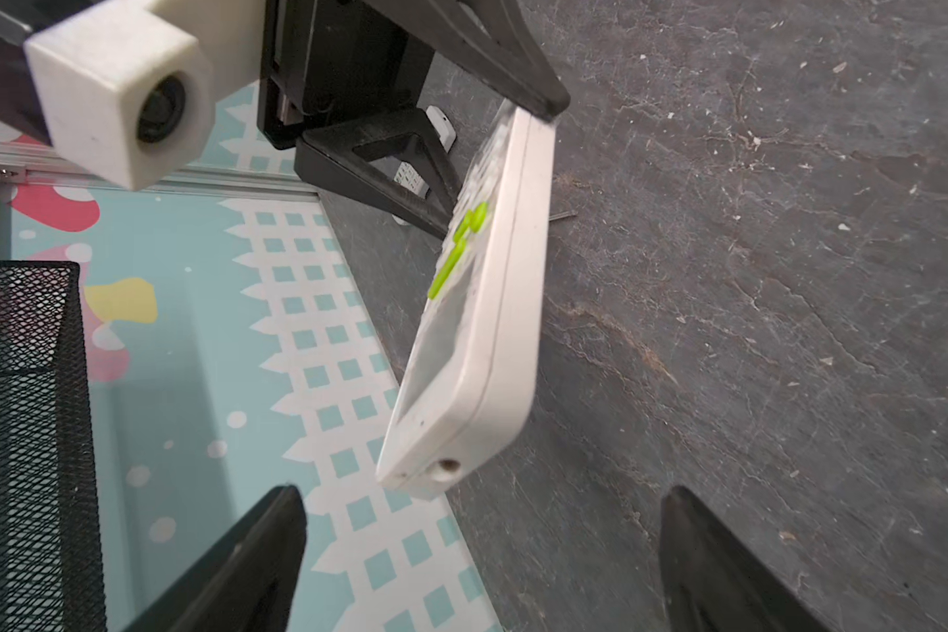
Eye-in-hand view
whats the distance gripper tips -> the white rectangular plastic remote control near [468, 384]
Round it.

About 3 cm.

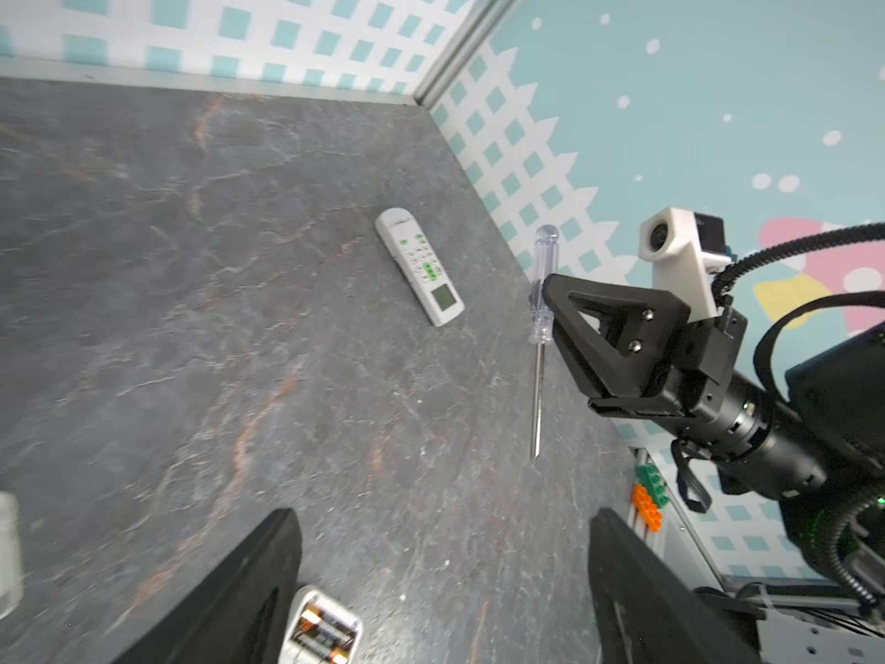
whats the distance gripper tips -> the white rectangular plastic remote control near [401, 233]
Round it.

About 39 cm.

